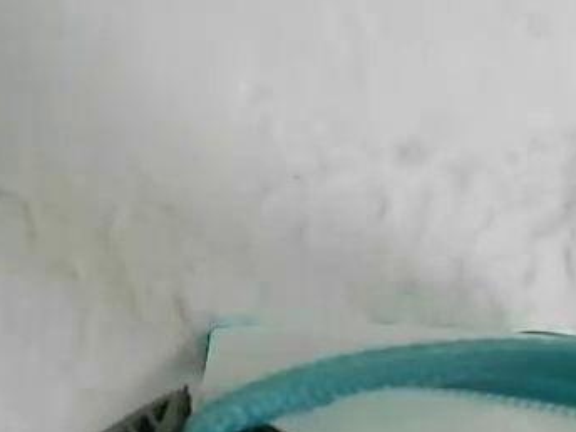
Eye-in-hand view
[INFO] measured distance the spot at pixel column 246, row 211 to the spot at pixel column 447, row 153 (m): 0.084
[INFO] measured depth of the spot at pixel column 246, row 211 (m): 0.298
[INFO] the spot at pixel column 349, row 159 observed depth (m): 0.305
